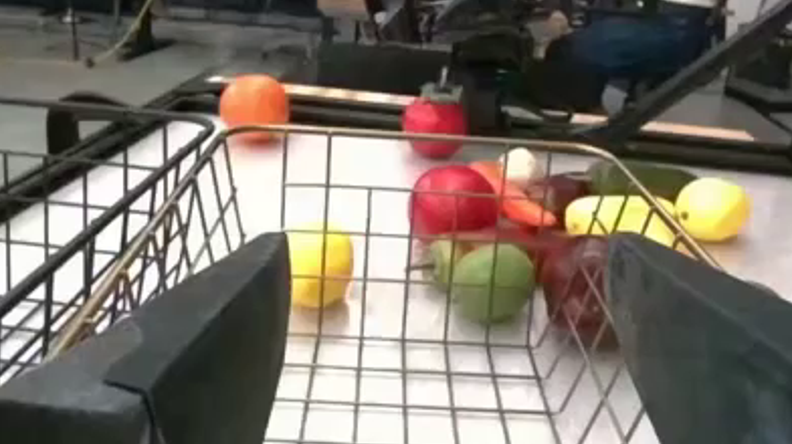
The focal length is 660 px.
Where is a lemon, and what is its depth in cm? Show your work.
Position in the image: (322, 249)
Edges: (317, 226), (325, 304)
Size in the image = √((325 - 317)² + (304 - 226)²) = 78 px
Real size ≈ 5.0 cm
Distance from the camera = focal length · real size / size in the image = 660 · 5.0 / 78 = 42.3 cm
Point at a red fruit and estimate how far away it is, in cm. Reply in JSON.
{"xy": [455, 202], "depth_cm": 44.0}
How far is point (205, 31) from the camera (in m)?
4.61
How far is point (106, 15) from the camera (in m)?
4.54
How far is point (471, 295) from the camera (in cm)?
41.0
